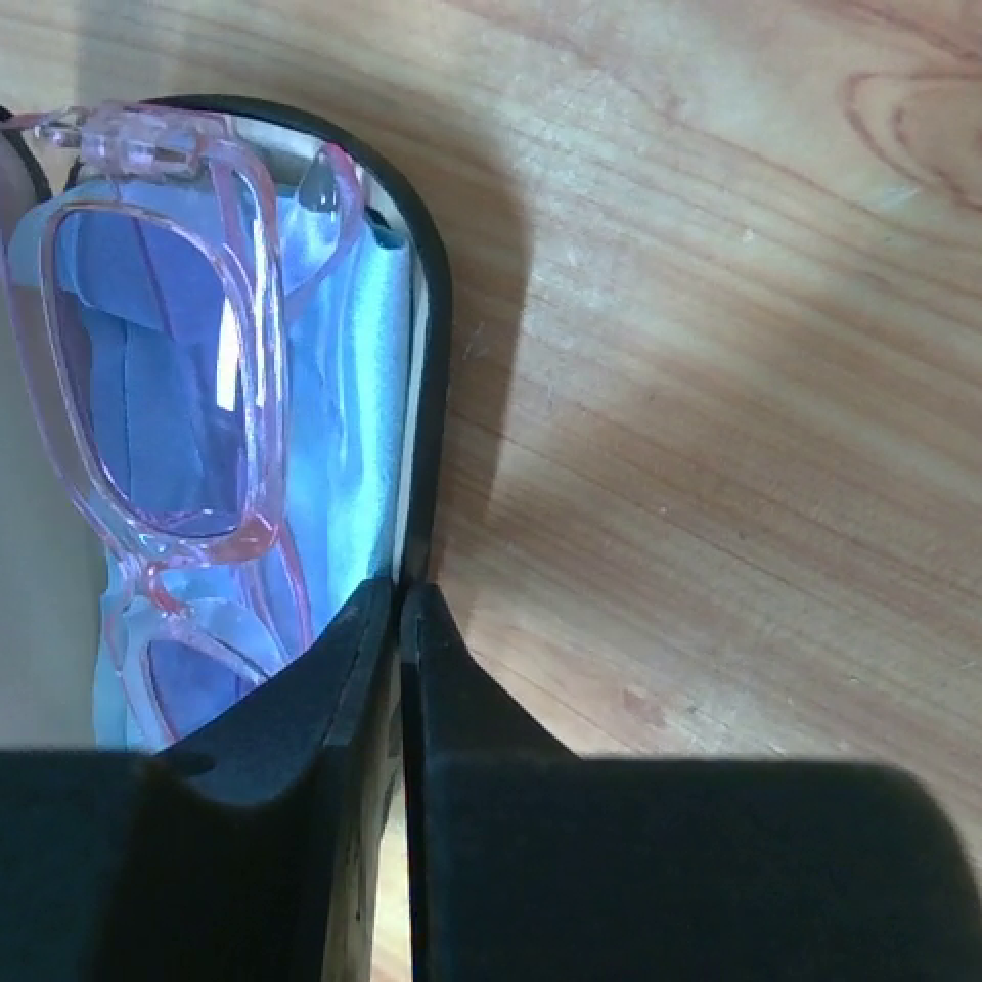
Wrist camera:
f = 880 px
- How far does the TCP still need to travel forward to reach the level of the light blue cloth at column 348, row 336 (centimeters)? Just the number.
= 1.4
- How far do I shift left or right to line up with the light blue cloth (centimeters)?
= 0.6 left
